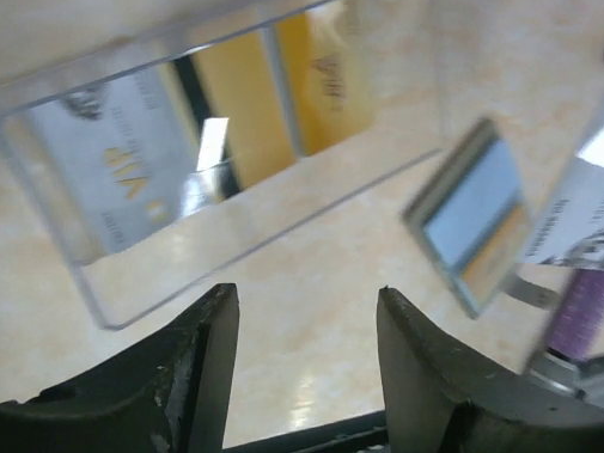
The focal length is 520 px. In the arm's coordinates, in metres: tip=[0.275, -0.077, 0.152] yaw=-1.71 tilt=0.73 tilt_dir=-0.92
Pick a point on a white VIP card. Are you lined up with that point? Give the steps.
White VIP card: pixel (585, 237)
Spot straight below the gripper: (154, 183)
Offset right in the image: about 0.104 m
Offset up in the image: about 0.005 m (measured parallel to the ground, though from here the point appears below the landing spot)
Image right, in the arm's axes = (cos(yaw), sin(yaw)) = (cos(-1.71), sin(-1.71)) = (-0.139, -0.990)
Image up, in the arm's axes = (-sin(yaw), cos(yaw)) = (0.990, -0.139)
Move = offset right * image right + offset up * image up = 0.104 * (-0.139, -0.990) + 0.005 * (0.990, -0.139) = (-0.010, -0.104) m
New position = tip + move = (0.275, -0.077) + (-0.010, -0.104) = (0.265, -0.181) m
Length of the move = sqrt((-0.010)^2 + (-0.104)^2) = 0.104 m
Lined up (within 0.02 m)? 0.104 >= 0.02, so no
